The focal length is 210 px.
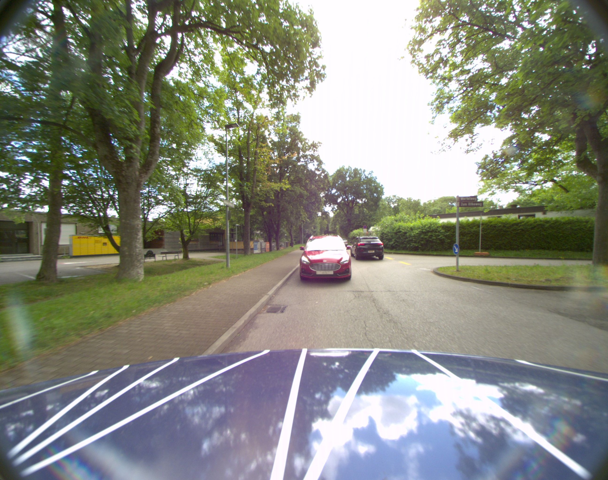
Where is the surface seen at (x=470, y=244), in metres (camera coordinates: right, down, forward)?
(12.77, 0.17, 16.48)

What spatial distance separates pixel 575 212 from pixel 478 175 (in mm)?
14973

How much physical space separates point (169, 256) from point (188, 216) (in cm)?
700

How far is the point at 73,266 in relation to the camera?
631 inches

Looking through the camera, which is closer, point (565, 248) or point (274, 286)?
point (274, 286)

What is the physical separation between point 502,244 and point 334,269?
15695mm

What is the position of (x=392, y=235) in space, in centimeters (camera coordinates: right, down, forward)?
(841, -66, 2057)

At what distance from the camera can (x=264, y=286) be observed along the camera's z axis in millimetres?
7097

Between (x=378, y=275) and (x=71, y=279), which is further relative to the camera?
(x=71, y=279)

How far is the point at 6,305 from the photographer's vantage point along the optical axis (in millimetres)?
7226

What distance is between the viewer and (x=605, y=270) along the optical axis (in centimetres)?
697

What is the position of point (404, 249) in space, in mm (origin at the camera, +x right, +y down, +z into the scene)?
(9239, 710, 19974)

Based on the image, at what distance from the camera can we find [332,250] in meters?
9.33

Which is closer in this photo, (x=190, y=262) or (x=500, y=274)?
(x=500, y=274)

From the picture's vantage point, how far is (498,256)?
14.9 m

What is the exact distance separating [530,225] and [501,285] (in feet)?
41.9

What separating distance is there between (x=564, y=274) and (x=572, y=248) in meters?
11.0

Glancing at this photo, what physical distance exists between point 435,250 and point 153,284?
19.2 m

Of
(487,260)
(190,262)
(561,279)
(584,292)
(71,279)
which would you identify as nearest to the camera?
(584,292)

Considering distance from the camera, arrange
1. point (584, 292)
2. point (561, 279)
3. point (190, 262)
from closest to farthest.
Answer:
point (584, 292)
point (561, 279)
point (190, 262)

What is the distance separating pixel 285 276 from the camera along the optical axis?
28.8ft

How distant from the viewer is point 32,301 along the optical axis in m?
7.75

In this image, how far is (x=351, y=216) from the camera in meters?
52.0
